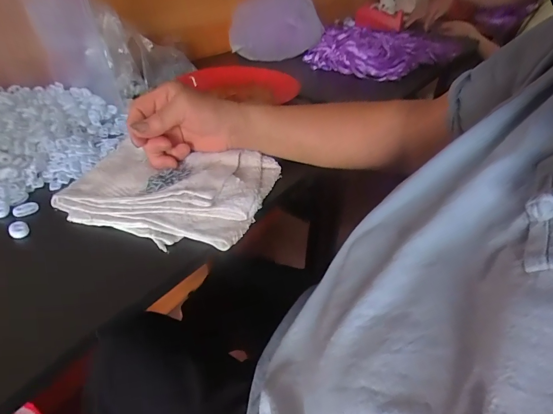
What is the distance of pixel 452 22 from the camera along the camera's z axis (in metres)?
1.216

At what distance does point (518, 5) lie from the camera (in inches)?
57.51

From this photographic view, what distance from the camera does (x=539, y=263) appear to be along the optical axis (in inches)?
5.90

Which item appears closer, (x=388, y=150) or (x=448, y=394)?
(x=448, y=394)

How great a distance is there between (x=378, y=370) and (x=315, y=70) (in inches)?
29.63

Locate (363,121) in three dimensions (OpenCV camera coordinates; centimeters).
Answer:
(10.4, -10.2, 43.1)

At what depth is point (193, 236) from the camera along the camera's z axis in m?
0.347

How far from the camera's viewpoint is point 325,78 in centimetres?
79.6

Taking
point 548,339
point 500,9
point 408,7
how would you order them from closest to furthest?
point 548,339
point 500,9
point 408,7

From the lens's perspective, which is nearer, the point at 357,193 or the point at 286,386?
the point at 286,386

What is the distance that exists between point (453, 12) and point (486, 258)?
1382 millimetres

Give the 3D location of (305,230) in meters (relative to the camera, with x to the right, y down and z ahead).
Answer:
(0.070, 0.058, 0.884)

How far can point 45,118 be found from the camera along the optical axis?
501 millimetres

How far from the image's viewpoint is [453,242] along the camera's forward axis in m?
0.202

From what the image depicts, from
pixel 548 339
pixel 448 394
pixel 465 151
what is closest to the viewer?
pixel 548 339

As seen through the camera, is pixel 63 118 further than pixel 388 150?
Yes

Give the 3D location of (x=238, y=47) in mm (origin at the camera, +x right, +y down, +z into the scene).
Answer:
(-87, -366, 828)

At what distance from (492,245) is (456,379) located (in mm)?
70

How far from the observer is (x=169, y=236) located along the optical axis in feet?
1.143

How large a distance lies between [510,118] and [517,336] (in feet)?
0.497

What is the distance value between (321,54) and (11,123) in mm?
630

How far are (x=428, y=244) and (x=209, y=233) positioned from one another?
0.209m

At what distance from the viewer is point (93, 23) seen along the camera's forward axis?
55.1 centimetres
